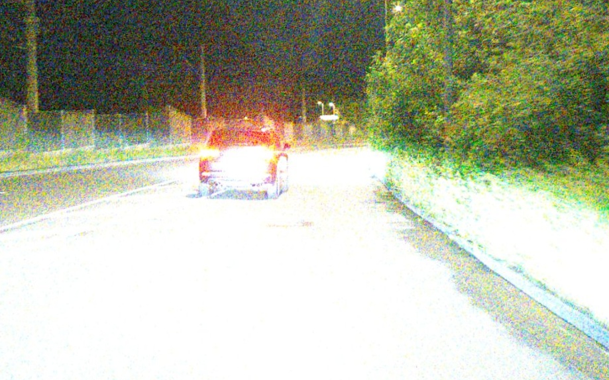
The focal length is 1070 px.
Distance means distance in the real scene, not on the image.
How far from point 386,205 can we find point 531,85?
25.8 ft

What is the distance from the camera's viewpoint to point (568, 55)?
645 inches

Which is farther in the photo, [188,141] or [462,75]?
[188,141]

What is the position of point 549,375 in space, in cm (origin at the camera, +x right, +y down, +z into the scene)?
(161, 116, 719)

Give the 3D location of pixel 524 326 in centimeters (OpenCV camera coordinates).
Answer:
(181, 107, 899)

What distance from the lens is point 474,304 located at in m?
10.0

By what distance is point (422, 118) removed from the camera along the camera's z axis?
24929 mm

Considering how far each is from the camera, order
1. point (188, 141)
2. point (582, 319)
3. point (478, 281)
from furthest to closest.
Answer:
point (188, 141), point (478, 281), point (582, 319)

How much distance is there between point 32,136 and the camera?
39423 millimetres

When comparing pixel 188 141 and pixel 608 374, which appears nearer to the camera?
pixel 608 374

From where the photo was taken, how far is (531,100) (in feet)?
48.1

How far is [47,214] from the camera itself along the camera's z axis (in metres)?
19.3

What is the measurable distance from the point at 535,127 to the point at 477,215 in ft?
5.53

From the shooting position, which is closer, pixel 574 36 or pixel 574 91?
pixel 574 91

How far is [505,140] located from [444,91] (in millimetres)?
6053

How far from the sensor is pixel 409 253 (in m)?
14.0

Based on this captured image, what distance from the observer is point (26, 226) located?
55.7 feet

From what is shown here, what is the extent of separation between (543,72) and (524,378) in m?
8.23

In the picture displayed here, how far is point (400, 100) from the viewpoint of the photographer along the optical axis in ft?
93.1

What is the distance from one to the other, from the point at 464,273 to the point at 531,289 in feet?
5.17

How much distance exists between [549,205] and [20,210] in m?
12.2

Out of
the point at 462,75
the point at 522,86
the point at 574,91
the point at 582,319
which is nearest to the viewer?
the point at 582,319

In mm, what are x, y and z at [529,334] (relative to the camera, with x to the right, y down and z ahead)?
(1765, 1076, 8535)
